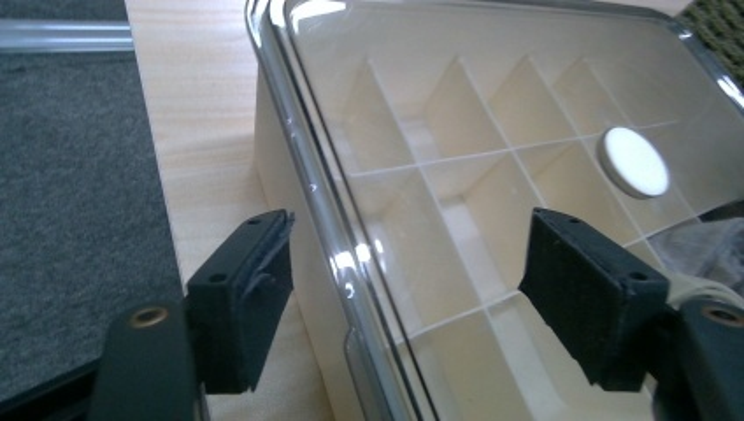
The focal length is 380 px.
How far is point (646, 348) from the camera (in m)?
0.070
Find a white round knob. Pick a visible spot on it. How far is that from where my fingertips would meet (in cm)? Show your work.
Where the fingertips would meet: pixel (405, 235), depth ≈ 11.4 cm
White round knob: pixel (634, 162), depth ≈ 16.4 cm
Forward = object depth − fingertip depth = 16.4 − 11.4 = 5.0 cm
Right of the fingertips ≈ 10.4 cm
Down from the fingertips ≈ -2.8 cm
Distance = √(forward² + right² + down²) = √(5.0² + 10.4² + (-2.8)²) = 11.9 cm
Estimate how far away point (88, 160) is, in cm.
78.0
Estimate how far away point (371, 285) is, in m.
0.098
